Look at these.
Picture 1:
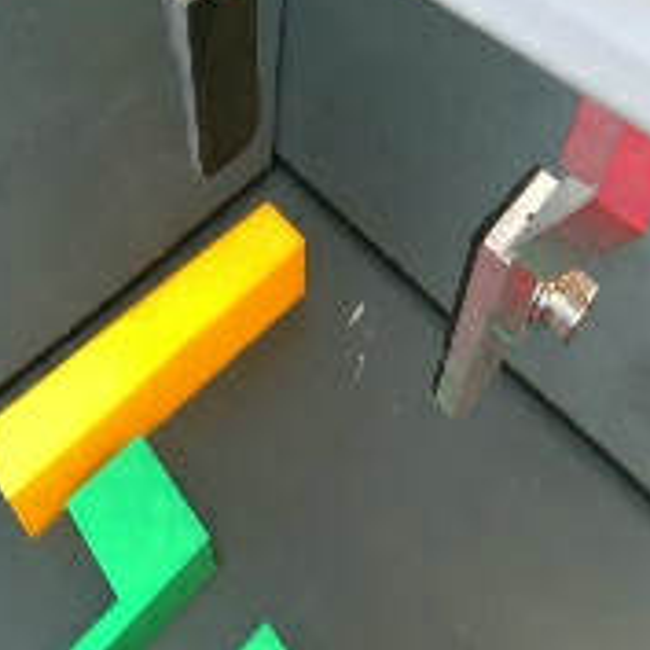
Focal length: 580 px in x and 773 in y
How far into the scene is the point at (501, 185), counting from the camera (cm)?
36.5 centimeters.
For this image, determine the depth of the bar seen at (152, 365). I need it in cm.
31.0 centimeters.
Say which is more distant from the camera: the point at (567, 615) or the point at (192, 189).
The point at (192, 189).
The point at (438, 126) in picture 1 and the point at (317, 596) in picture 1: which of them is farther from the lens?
The point at (438, 126) in picture 1.
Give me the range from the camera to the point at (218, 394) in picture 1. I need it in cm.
34.7 centimeters.
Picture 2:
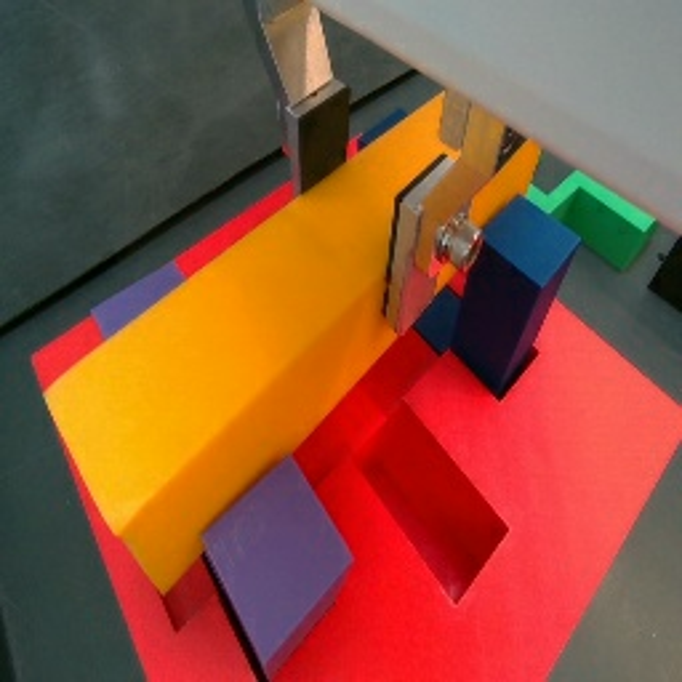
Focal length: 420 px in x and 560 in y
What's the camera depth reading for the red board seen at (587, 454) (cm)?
18.5 centimeters.
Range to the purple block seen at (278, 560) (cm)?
11.0 centimeters.
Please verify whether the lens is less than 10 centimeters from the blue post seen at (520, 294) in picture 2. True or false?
False.
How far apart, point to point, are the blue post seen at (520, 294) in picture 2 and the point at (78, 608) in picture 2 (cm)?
23.4 centimeters.
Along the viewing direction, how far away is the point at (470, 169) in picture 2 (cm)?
10.5 centimeters.
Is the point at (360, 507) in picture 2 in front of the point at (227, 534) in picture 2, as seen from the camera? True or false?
False.
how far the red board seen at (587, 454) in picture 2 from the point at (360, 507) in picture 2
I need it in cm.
10.3 centimeters.
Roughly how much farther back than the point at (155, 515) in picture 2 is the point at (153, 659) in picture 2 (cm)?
5.5 centimeters.
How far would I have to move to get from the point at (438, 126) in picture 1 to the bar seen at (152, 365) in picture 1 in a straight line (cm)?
21.6 centimeters.
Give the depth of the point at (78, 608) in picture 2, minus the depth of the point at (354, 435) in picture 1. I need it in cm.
-13.2 centimeters.
